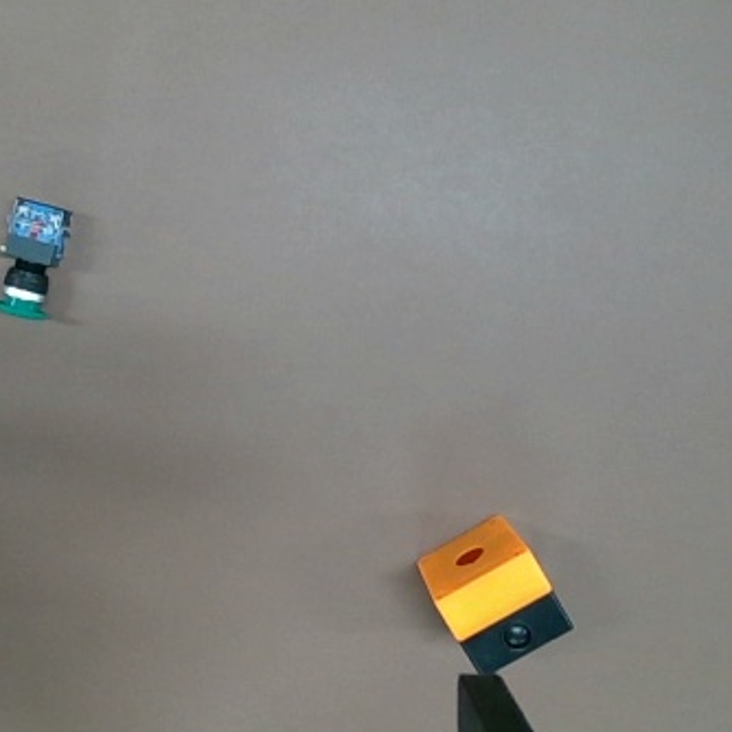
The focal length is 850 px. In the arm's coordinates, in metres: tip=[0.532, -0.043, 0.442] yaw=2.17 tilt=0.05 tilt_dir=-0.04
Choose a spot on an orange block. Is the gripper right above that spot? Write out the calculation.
Orange block: at (483, 577)
Spot straight below the gripper: (263, 367)
Offset right in the picture ≈ 0.146 m
Offset up in the picture ≈ -0.131 m
Picture right, in the arm's axes = (cos(yaw), sin(yaw)) = (cos(2.17), sin(2.17)) = (-0.564, 0.826)
Picture up, in the arm's axes = (-sin(yaw), cos(yaw)) = (-0.826, -0.564)
Move = offset right · picture right + offset up · picture up = 0.146 · (-0.564, 0.826) + (-0.131) · (-0.826, -0.564) = (0.026, 0.194) m
Target = tip + move = (0.532, -0.043) + (0.026, 0.194) = (0.558, 0.151) m
Distance to move = √(0.026² + 0.194²) = 0.196 m
Lined up (within 0.02 m)? 0.196 ≥ 0.02, so no
